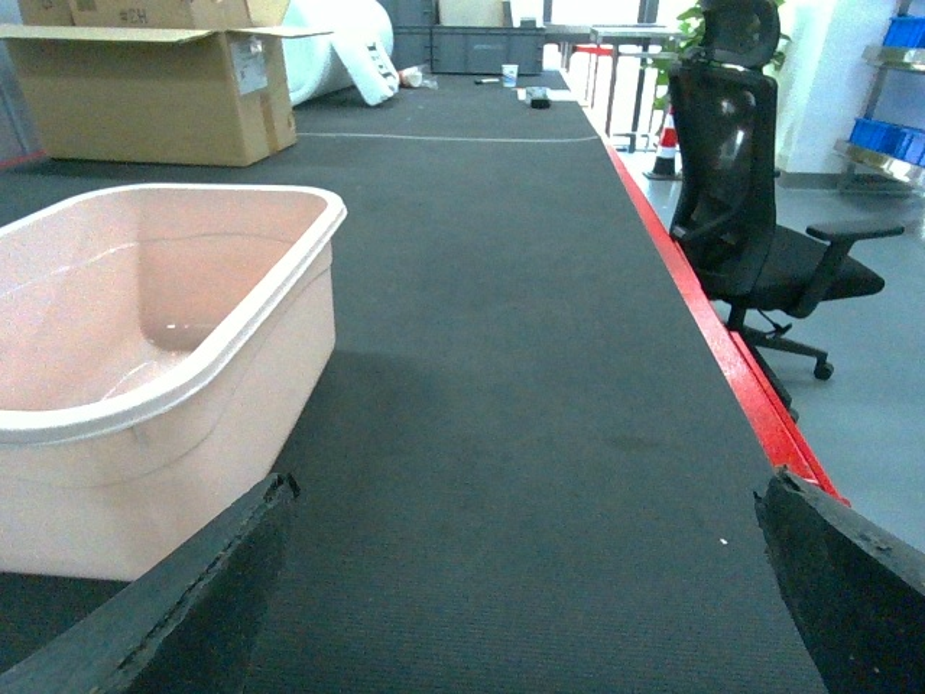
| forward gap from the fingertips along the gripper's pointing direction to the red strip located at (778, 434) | 295 millimeters. |
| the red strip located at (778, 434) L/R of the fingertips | Right. |
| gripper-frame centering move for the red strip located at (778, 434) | 231 millimeters to the right, 211 millimeters down. |
